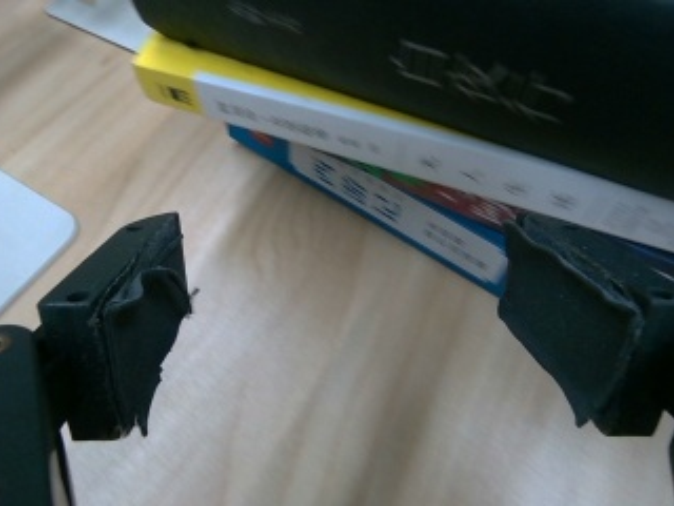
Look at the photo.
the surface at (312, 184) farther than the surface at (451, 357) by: 3cm
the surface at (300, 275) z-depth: 16cm
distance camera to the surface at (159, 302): 9cm
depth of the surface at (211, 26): 11cm
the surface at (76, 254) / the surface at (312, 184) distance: 9cm
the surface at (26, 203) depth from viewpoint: 18cm
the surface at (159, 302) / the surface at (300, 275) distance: 8cm
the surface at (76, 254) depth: 17cm
